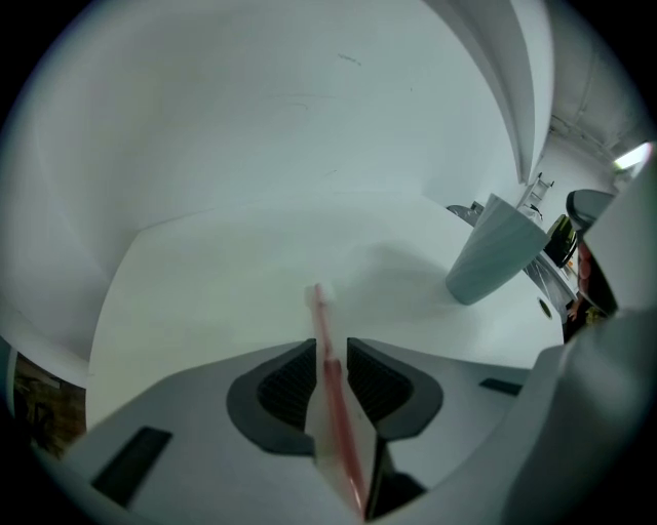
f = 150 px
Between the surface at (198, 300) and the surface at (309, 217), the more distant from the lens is the surface at (309, 217).
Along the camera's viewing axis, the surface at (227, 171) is two hundred twenty-one millimetres out.
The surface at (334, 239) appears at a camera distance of two hundred twenty-six millimetres.
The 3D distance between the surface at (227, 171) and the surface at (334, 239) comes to two hundred twenty-seven millimetres.
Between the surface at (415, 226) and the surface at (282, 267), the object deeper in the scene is the surface at (415, 226).
